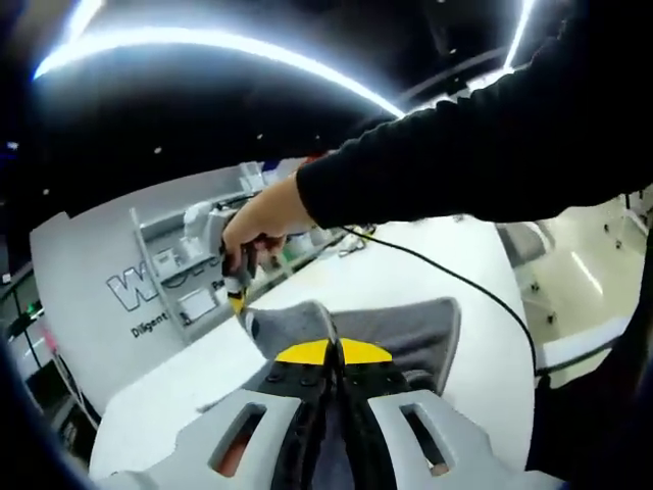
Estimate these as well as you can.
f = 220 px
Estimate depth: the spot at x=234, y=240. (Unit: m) The spot at x=234, y=240 sits about 0.279 m away.
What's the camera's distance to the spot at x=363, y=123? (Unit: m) 4.701 m from the camera.
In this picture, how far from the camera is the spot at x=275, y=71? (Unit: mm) It's about 2049 mm away.
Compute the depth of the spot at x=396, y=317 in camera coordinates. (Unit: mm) It's 346 mm away.
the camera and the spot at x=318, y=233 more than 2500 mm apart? yes
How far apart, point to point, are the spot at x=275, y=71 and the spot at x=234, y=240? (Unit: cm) Looks like 286.0 cm.
